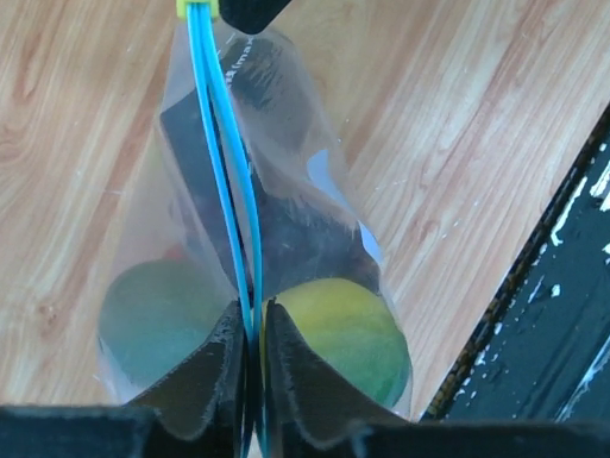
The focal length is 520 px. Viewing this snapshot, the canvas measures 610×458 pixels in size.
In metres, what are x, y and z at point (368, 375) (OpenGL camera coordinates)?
(0.022, -0.052, -0.184)

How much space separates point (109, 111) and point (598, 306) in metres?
0.35

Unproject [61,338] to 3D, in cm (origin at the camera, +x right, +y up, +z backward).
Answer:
(-18.6, -8.3, -37.2)

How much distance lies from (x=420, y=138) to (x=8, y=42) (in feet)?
0.99

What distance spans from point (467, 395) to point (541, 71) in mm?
213

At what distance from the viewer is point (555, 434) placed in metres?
0.03

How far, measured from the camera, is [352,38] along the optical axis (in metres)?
0.34

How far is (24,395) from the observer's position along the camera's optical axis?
0.38 metres

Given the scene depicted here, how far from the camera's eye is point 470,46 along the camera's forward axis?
0.34 meters

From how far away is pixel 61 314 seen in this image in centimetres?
37.1

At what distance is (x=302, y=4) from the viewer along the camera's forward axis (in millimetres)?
343

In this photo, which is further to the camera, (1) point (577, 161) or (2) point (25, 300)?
(2) point (25, 300)

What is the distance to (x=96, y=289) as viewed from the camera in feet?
1.20

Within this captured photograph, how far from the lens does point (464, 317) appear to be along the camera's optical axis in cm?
34.8

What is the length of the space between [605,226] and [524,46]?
0.12 metres

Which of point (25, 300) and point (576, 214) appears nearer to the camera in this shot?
point (576, 214)

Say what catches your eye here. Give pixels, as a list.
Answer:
- green fruit (157, 309)
- yellow-green fruit (348, 334)
